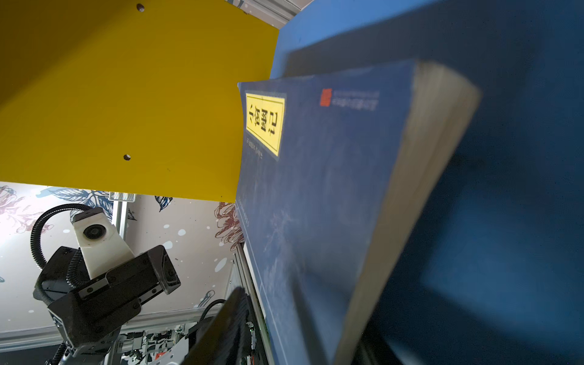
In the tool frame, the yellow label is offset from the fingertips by 0.017 m left, 0.064 m up and 0.093 m forward.
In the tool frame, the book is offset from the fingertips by 0.019 m right, 0.071 m up and 0.003 m back.
